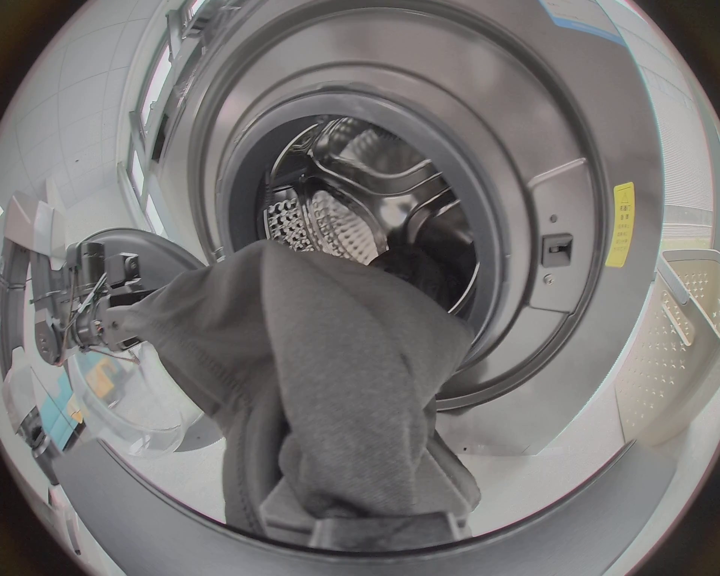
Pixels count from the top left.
How far away from the viewer does pixel (240, 237) sit? Answer in millimetres. A rough figure will do. Digits only.

231

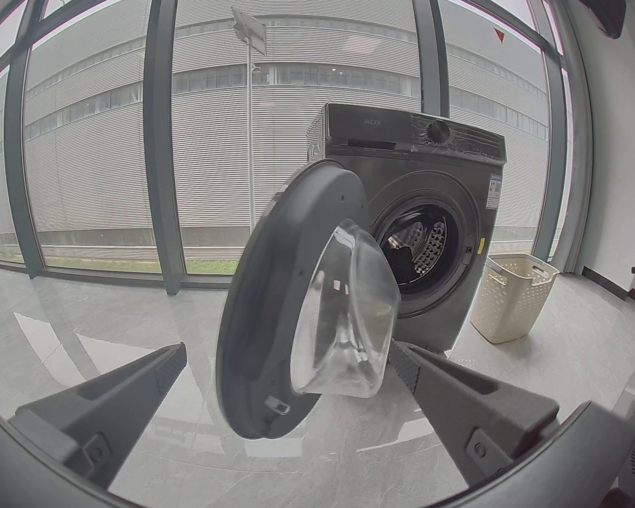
How far away from the viewer does pixel (295, 385) sit? Answer in millimetres. A rough figure will do. Digits only.

254

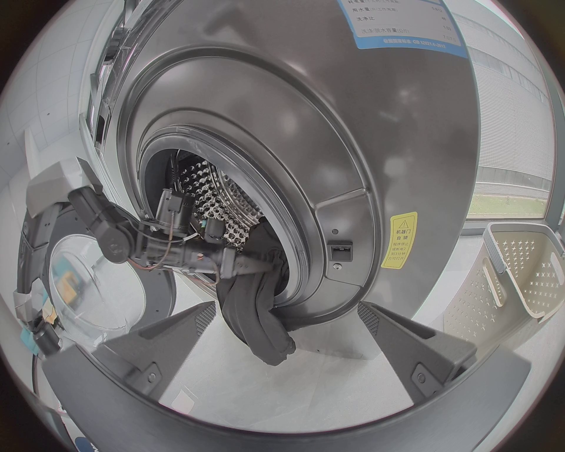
How far away from the viewer does pixel (219, 130) sit? Answer in millimetres. A rough figure will do. Digits only.

107

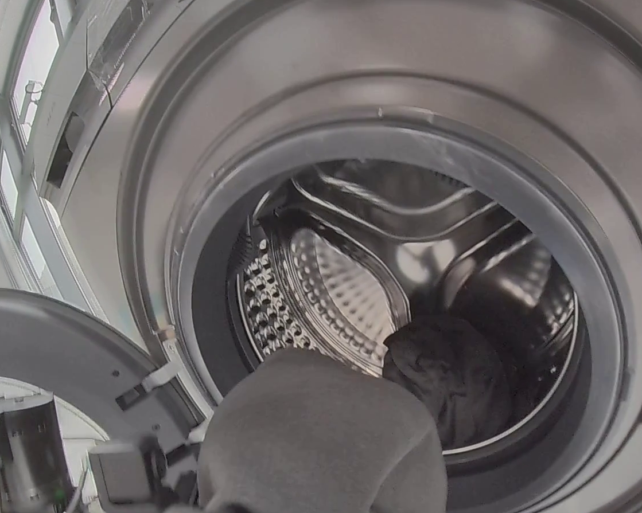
How far away from the viewer does pixel (72, 237) sit? Answer in millimetres. A rough figure will do. Digits only.

298

